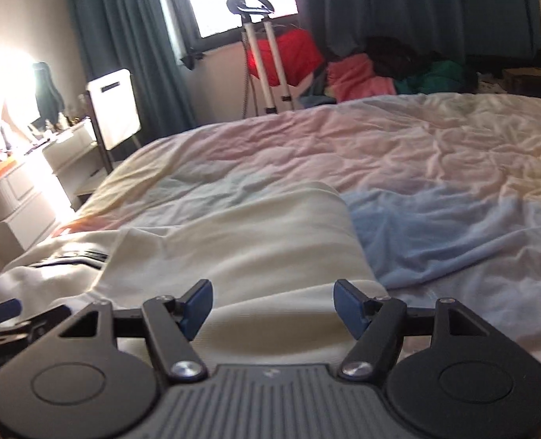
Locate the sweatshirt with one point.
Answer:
(253, 239)

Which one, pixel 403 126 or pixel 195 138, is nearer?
pixel 403 126

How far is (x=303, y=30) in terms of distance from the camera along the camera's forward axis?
3.753 feet

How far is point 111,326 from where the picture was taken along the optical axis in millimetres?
71

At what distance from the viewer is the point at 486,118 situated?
42.2 cm

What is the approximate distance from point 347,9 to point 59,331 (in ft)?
5.009

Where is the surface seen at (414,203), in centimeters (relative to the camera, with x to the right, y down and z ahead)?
(15.3, -1.7, 28.5)

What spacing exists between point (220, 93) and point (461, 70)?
141.6 centimetres

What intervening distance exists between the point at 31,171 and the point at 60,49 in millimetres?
1026

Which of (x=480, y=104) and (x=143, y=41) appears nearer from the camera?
(x=480, y=104)

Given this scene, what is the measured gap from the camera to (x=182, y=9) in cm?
140.1

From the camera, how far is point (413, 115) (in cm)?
47.7

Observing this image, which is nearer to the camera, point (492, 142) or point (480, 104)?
point (492, 142)

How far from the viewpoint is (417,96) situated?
0.528 metres

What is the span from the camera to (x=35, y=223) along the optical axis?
955mm

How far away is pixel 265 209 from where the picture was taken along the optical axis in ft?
0.878

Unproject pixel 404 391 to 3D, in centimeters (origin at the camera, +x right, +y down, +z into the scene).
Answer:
(2.7, 3.5, 4.7)

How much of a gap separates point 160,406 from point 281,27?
58.52 inches
